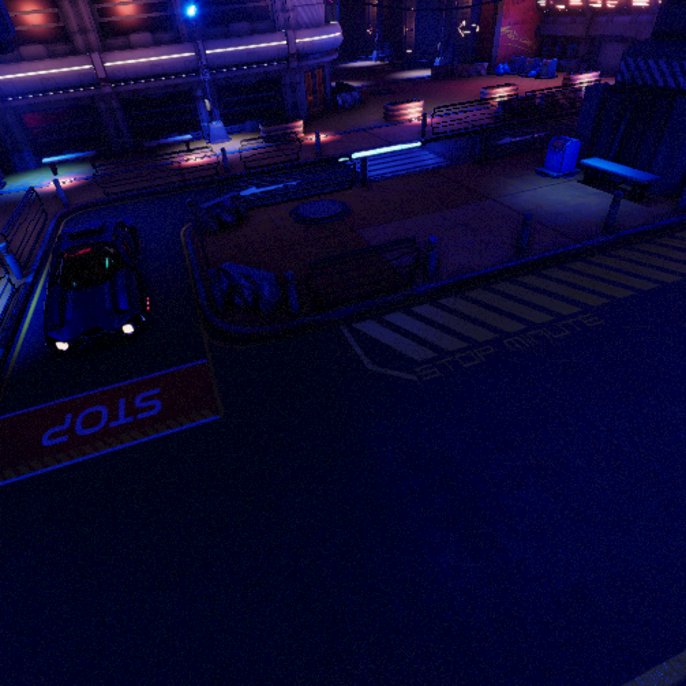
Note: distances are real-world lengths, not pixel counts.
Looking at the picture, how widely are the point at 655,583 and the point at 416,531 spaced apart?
9.36 feet

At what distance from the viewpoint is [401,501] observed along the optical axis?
652 cm

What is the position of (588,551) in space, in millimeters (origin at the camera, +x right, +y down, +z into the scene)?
(3160, 2691, 5848)

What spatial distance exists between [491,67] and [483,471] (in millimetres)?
37951

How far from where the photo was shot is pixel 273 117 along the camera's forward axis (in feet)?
84.3

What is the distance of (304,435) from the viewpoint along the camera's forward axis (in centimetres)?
756

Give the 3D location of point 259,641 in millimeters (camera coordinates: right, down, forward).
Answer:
(-992, 3518, 5186)

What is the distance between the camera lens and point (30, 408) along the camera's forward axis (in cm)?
844

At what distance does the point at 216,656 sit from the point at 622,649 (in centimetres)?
455

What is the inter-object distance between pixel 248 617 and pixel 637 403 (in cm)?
706

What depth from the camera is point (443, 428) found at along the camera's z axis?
7533 millimetres

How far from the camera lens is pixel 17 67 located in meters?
19.3

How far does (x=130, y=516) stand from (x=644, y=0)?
3728cm

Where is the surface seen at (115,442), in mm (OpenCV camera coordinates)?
(-4077, 1770, 7656)

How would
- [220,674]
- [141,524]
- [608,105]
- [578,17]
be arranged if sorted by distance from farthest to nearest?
[578,17], [608,105], [141,524], [220,674]

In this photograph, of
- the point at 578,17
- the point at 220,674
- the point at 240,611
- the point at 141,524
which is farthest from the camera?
the point at 578,17

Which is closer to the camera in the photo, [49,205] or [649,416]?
[649,416]

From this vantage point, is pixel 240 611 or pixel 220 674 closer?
pixel 220 674

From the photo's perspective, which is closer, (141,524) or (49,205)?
(141,524)

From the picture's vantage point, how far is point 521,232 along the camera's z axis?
37.4ft

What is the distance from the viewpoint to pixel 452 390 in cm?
823

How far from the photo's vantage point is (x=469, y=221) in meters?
13.6

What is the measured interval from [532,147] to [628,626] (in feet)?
61.6
